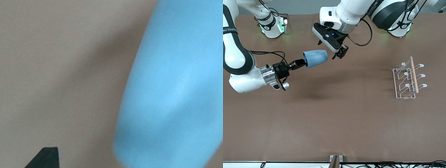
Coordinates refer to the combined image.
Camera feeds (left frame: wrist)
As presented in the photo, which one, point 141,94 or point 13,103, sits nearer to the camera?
point 141,94

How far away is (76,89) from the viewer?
0.591m

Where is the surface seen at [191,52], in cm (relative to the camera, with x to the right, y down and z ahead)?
(6.4, -2.6, 24.0)

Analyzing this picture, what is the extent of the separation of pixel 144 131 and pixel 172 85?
46 mm

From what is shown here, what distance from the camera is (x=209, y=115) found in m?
0.249

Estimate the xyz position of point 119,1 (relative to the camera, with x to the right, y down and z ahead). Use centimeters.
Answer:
(1.6, -16.3, 60.7)

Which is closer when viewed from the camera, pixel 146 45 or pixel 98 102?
pixel 146 45

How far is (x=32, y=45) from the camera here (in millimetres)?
590

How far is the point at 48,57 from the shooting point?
0.591m

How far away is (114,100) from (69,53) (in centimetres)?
12.0

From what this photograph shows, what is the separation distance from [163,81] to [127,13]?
38.2 centimetres

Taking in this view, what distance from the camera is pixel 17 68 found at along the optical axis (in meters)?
0.586

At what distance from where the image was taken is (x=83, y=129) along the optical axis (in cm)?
58.8

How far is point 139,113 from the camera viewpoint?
10.43 inches

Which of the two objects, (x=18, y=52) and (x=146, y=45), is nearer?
(x=146, y=45)

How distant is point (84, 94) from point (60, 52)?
90 mm

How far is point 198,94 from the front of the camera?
0.801 feet
